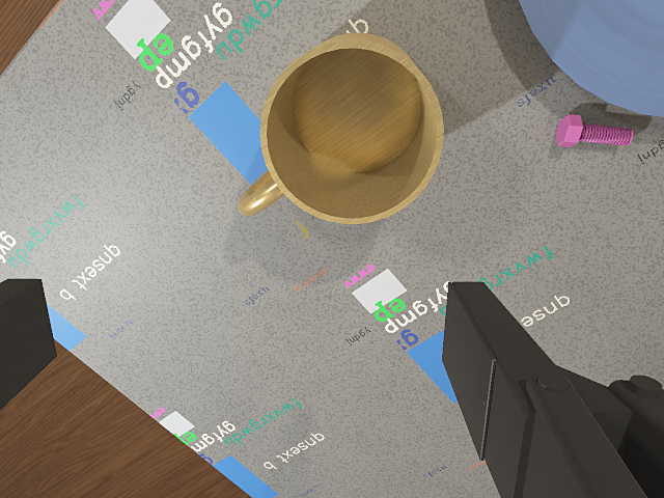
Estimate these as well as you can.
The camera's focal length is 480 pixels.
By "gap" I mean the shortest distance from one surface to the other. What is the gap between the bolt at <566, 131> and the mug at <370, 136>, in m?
0.076 metres
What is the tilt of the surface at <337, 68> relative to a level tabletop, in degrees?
0 deg
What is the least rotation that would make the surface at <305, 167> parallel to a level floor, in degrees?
90 deg
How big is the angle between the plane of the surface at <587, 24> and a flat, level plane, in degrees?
25 deg
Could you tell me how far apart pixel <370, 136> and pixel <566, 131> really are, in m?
0.108 metres
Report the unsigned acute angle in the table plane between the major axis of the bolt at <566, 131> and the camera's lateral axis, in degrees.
5 deg
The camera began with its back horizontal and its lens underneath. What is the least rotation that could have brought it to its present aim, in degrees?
27 deg
